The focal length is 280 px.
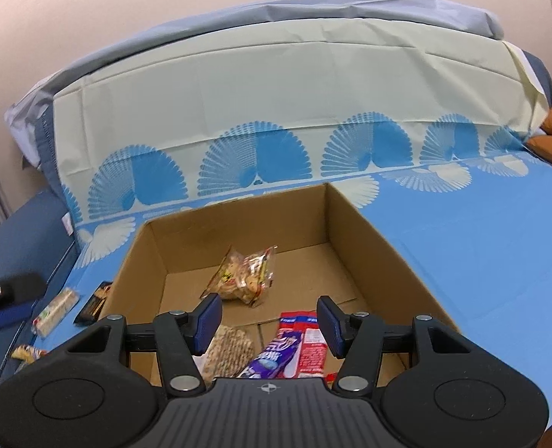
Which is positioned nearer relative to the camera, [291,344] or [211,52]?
[291,344]

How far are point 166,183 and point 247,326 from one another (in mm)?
443

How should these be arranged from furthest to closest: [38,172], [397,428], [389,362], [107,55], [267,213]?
[38,172] > [107,55] > [267,213] > [389,362] > [397,428]

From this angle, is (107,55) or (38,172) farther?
(38,172)

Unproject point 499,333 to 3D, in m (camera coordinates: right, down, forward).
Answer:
(0.284, 0.134, 0.258)

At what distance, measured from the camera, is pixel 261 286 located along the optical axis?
1.116 ft

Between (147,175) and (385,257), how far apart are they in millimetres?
569

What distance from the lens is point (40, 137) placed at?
53.5 centimetres

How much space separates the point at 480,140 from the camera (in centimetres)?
72.5

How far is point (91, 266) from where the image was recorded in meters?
0.53

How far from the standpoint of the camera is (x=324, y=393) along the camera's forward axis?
53mm

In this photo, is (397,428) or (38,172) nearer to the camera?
(397,428)

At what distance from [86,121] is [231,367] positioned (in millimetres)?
661

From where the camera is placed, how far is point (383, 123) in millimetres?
677

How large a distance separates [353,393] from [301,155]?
25.85 inches

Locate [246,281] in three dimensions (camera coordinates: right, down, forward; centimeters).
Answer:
(-3.5, 7.0, 33.8)

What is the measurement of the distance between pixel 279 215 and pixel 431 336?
341 mm

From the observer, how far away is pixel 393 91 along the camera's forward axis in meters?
0.66

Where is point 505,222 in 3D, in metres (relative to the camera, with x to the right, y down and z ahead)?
(0.469, -0.008, 0.444)

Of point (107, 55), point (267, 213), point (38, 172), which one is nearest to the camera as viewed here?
point (267, 213)

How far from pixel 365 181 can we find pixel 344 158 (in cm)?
7.9

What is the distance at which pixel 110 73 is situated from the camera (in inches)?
21.63

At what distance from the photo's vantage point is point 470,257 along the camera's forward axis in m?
0.39
